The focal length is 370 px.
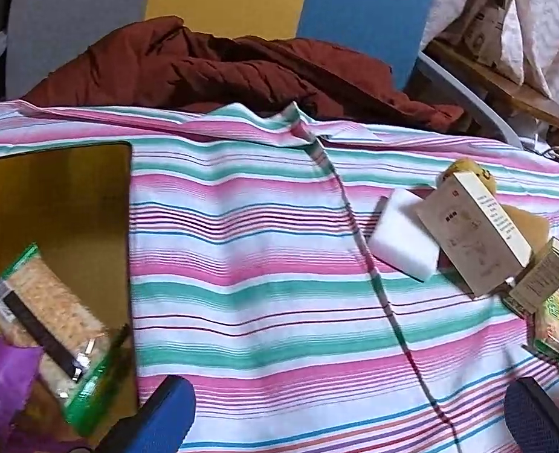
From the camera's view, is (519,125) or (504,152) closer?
(504,152)

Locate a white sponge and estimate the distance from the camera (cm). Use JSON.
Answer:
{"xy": [403, 242], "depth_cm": 28.2}

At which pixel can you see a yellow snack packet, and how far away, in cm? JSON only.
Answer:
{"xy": [557, 324], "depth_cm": 24.6}

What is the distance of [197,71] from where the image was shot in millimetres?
468

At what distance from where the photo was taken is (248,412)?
182 millimetres

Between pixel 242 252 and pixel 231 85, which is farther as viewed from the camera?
pixel 231 85

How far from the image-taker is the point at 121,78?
44.3 cm

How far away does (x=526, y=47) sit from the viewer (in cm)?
99.4

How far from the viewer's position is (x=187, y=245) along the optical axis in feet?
0.855

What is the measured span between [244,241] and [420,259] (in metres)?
0.136

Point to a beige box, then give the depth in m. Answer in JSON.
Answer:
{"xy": [478, 233], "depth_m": 0.264}

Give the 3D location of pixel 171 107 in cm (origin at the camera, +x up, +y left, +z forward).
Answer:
(16.6, 15.4, 48.5)

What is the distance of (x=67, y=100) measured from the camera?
416 mm

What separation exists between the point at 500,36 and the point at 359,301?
116.0 cm

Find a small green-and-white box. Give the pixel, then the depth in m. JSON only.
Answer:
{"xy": [542, 275], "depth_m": 0.249}

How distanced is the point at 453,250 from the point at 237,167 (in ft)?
0.668

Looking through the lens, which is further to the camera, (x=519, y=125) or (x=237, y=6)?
(x=519, y=125)

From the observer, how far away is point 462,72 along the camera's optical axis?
1.020 m

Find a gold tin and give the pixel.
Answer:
(7,185)

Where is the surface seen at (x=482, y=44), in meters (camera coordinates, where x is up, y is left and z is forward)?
(0.663, -0.665, 1.044)

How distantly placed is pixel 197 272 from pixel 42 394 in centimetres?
13.1

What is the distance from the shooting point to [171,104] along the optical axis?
1.587 ft

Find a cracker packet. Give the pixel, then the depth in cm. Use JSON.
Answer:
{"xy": [49, 312], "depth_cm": 17.7}
